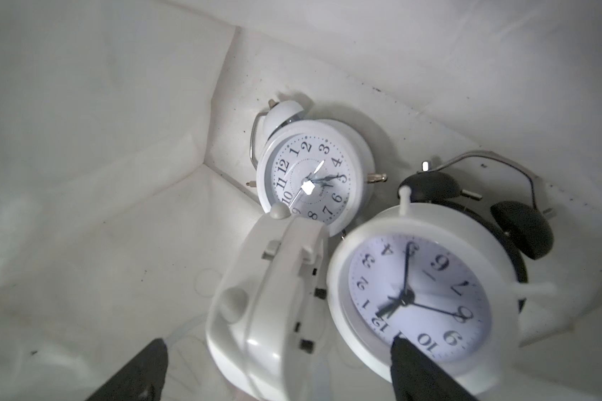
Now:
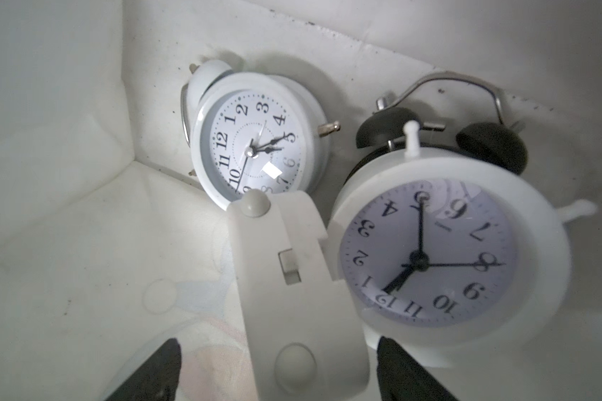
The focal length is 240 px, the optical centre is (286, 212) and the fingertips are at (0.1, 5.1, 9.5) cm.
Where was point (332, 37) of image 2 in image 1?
[393, 103]
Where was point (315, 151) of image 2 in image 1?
[362, 194]
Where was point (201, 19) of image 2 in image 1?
[285, 67]
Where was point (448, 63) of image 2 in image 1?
[492, 146]
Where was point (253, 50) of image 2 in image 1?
[323, 97]
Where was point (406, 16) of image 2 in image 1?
[462, 104]
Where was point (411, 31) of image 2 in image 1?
[464, 116]
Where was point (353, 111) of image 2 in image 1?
[401, 165]
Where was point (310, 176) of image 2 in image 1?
[353, 214]
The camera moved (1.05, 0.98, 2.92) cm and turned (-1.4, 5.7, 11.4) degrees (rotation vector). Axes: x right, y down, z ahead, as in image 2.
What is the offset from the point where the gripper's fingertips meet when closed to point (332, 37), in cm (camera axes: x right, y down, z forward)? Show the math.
In image 1: (393, 103)
Lens distortion: small
Corrected for the turn = (393, 103) rotated by (1.4, -5.7, -11.4) degrees = (343, 83)
Disparity in y = 83 - 37 = 46 px
Pixels from centre = 83 - 212 = -129 px
Depth = (focal length · move down - pixels from centre · move ahead) / disparity = (240 · 0.98 - (-129) · 2.92) / 46 = (235.2 - (-376.68)) / 46 = 611.88 / 46 = 13.3 cm
Right of the camera ≈ 2.6 cm
Down from the camera ≈ -9.0 cm
From the fingertips = (right, down, depth) - fingertips = (2.6, -9.0, 13.3) - (0.1, 5.1, 9.5) = (2.5, -14.1, 3.8) cm
Would closing now pinch that exact spot? no
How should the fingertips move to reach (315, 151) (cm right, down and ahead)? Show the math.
In image 1: (362, 194)
Lens distortion: small, but non-square pixels can throw off triangulation
Depth by eye ≈ 13.0 cm
Right of the camera ≈ 1.6 cm
Down from the camera ≈ -3.1 cm
From the fingertips = (right, down, depth) - fingertips = (1.6, -3.1, 13.0) - (0.1, 5.1, 9.5) = (1.5, -8.2, 3.5) cm
Would closing now pinch that exact spot? no
